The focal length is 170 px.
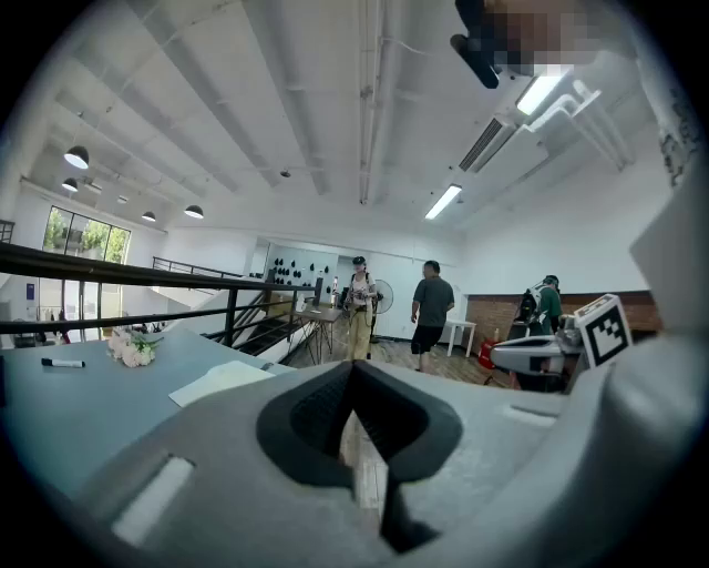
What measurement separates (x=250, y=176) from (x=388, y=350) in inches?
212.06

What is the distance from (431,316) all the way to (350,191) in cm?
363.8

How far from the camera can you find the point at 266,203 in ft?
14.17

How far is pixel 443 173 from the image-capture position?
264.2 centimetres

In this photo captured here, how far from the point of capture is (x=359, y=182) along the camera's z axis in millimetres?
3335

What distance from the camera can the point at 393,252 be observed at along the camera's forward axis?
4.30 metres

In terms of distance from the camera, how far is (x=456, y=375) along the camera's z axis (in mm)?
2279

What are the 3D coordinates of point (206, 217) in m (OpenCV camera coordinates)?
(-4.675, -1.935, 4.113)

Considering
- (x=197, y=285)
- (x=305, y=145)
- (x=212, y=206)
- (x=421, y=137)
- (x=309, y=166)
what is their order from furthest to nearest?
(x=212, y=206) → (x=309, y=166) → (x=305, y=145) → (x=421, y=137) → (x=197, y=285)

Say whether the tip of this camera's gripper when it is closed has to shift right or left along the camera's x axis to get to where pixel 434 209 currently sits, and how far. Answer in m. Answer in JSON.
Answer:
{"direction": "right", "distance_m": 1.651}

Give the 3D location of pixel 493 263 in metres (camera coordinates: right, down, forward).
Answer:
(3.165, -0.346, 3.124)

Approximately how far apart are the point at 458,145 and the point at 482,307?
11.399 ft

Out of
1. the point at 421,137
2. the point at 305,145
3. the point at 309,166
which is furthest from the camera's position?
the point at 309,166

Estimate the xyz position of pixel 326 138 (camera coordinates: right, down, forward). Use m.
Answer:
(-0.488, -2.507, 2.434)

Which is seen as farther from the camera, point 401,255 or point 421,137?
point 401,255

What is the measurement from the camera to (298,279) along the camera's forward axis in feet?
19.70

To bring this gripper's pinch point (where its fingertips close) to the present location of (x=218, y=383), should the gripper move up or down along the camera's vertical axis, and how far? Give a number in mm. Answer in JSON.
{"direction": "down", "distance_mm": 246}

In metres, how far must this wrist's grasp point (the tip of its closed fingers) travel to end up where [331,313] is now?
2.19

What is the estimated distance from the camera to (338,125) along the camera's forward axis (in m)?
2.13

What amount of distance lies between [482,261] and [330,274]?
4.76 meters

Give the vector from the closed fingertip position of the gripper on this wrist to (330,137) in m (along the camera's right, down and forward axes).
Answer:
(-0.410, -2.534, 2.278)

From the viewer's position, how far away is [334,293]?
5.85 meters

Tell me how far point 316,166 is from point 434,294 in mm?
3521

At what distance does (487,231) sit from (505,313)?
6.609 feet

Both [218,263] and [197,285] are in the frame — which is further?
[218,263]

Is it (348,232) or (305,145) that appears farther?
(348,232)

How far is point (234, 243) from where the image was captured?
14.036ft
